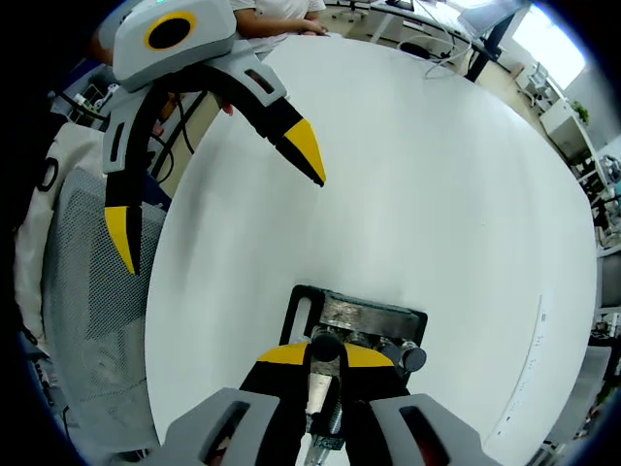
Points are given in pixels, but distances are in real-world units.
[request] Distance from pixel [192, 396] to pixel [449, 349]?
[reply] 316 millimeters.
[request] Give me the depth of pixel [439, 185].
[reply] 213 millimeters.
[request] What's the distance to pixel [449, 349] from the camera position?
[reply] 180 millimeters.
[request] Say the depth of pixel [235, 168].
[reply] 215 millimeters.
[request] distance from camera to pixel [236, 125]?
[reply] 227 millimeters.
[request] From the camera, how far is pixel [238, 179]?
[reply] 213 millimeters.
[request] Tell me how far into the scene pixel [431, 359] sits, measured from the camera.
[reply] 179 millimeters.
